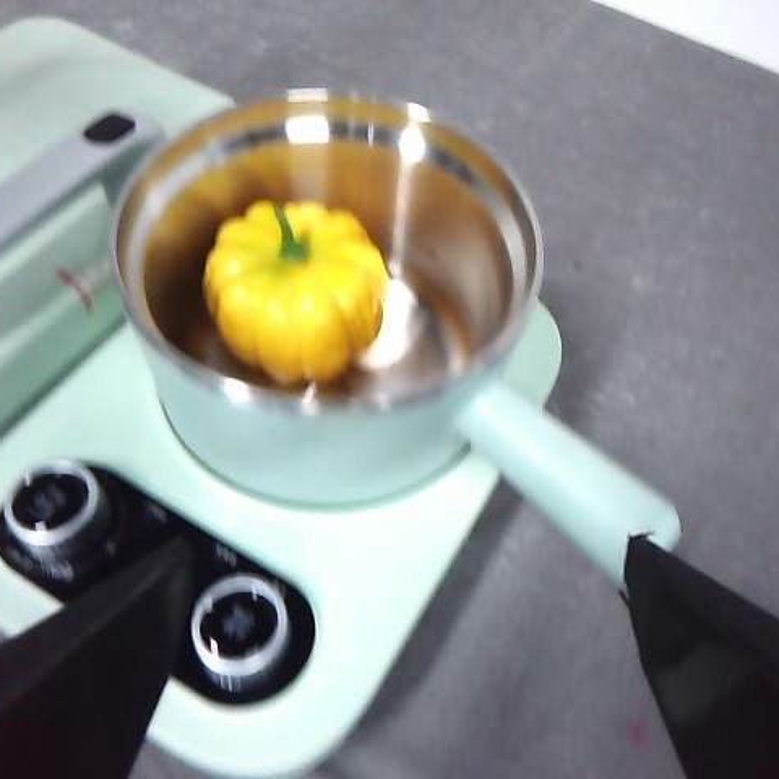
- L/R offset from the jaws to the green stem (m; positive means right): -0.047
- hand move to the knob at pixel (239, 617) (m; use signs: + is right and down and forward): (-0.059, 0.095, 0.105)
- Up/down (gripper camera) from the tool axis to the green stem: up
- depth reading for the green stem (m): 0.304
